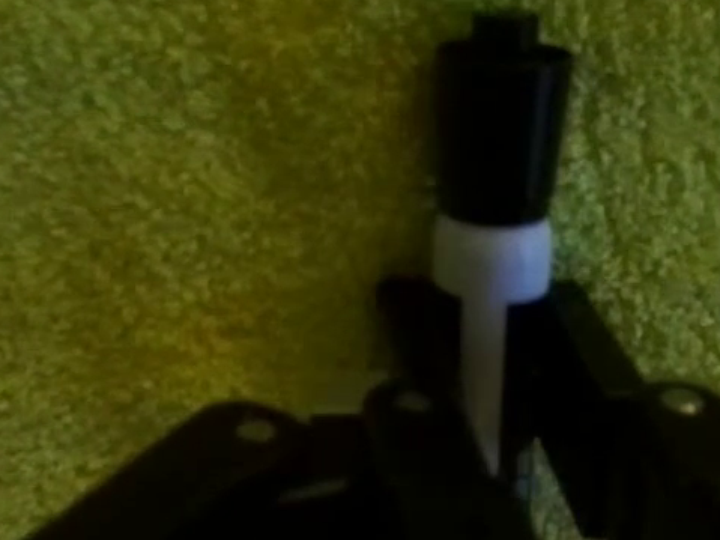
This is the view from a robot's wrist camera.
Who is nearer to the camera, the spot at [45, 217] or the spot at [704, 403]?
spot at [704, 403]
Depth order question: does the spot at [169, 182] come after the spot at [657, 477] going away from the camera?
Yep.
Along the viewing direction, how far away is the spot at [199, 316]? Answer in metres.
0.173
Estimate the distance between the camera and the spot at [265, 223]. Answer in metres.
0.167
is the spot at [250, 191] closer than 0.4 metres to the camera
Yep.
